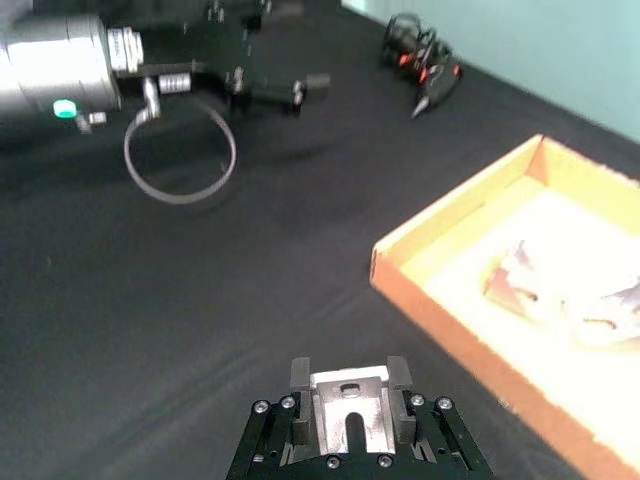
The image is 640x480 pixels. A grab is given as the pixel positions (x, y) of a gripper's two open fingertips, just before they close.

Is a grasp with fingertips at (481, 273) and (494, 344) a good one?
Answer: No

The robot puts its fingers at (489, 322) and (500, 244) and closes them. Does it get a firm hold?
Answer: Yes

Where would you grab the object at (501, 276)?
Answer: [[477, 269], [540, 288]]

